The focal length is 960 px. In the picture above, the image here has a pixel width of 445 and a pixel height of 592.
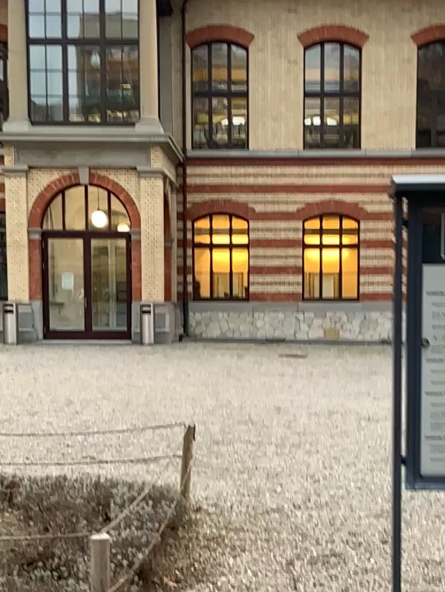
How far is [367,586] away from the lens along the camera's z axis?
471 centimetres

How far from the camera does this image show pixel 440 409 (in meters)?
3.54

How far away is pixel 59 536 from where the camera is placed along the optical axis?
16.2 ft

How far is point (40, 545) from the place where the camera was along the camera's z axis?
15.8ft
